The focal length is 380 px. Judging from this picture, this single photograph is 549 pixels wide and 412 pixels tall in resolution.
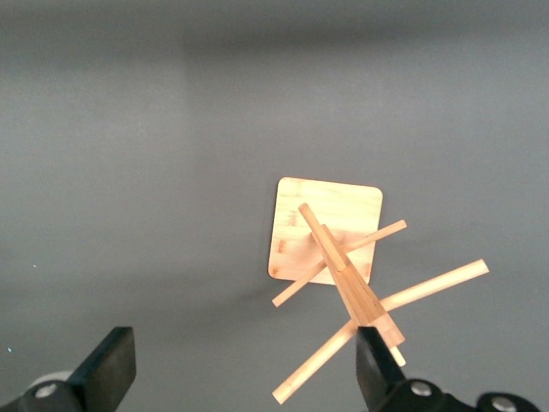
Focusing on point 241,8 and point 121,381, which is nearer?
point 121,381

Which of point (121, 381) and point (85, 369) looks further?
point (121, 381)

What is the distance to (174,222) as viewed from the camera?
1.963 feet

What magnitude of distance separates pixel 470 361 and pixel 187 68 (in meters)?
0.658

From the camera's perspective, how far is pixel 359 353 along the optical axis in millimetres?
145

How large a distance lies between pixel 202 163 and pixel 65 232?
0.251m

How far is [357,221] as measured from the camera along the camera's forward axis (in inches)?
23.25

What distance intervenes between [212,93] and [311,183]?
20.3cm

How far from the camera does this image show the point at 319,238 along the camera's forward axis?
0.359 meters

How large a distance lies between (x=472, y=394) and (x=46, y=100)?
2.763ft

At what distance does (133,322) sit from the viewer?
0.620 meters

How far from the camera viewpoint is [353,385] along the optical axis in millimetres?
640

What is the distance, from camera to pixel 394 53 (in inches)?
22.32

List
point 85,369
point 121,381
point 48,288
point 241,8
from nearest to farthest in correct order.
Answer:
1. point 85,369
2. point 121,381
3. point 241,8
4. point 48,288

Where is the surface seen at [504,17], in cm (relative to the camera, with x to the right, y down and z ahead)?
(33.8, -27.8, 56.2)

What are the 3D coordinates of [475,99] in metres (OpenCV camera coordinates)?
(0.303, -0.161, 0.578)

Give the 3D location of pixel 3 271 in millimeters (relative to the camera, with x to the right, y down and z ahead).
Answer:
(-448, 108, 606)

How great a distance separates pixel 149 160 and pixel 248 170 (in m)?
0.155

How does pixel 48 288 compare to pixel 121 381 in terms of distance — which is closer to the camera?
pixel 121 381

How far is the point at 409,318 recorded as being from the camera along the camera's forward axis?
0.624 m

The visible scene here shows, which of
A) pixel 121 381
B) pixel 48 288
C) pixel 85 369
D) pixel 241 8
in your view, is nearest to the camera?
pixel 85 369

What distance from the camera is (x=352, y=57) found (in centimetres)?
56.7

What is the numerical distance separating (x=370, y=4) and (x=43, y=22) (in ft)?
1.604
